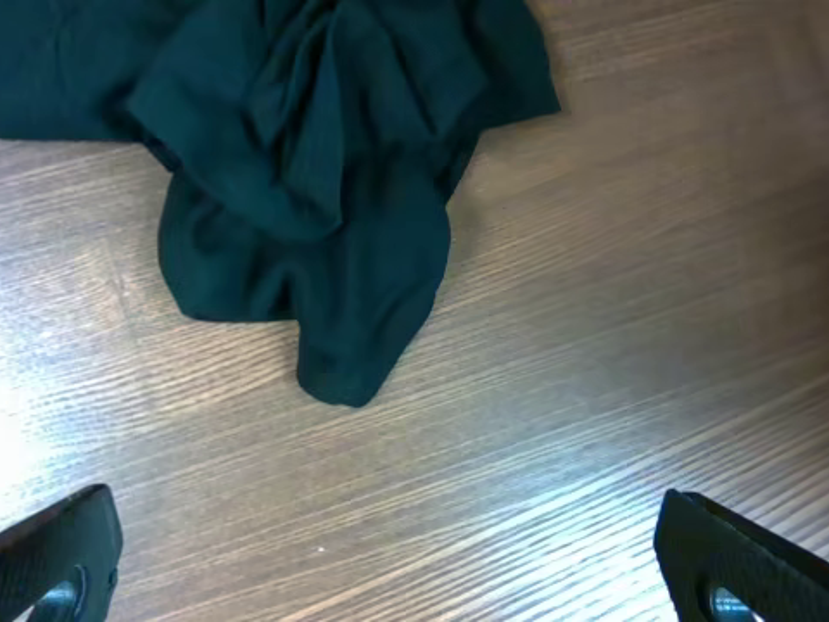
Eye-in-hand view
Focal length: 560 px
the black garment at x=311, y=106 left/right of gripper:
Left.
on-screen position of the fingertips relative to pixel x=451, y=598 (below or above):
Above.
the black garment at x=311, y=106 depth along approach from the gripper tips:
19.2 centimeters.
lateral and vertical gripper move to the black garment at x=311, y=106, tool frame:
4.1 centimeters left and 5.0 centimeters up.
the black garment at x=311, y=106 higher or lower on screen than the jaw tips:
Higher.
